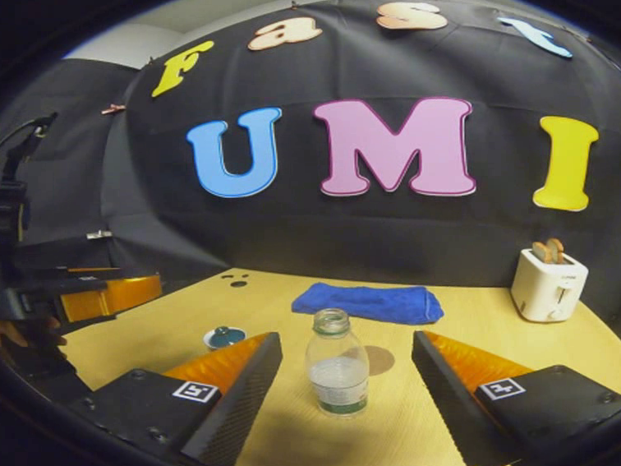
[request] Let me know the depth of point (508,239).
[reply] 0.549 metres.
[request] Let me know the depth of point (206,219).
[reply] 0.884 metres.
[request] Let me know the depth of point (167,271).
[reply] 0.977 metres.
